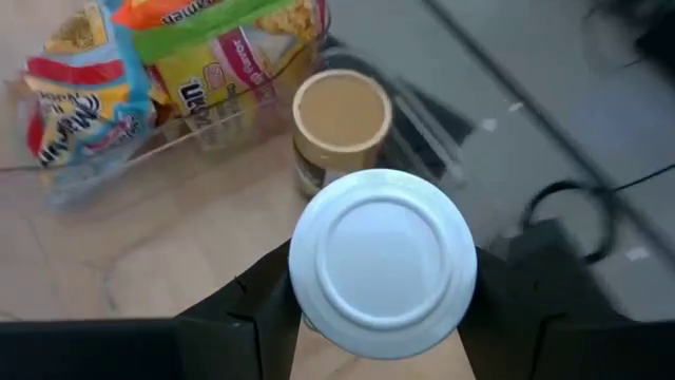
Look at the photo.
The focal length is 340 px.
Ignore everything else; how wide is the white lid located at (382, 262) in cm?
4.6 centimeters
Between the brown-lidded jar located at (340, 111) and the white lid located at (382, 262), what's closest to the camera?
The white lid
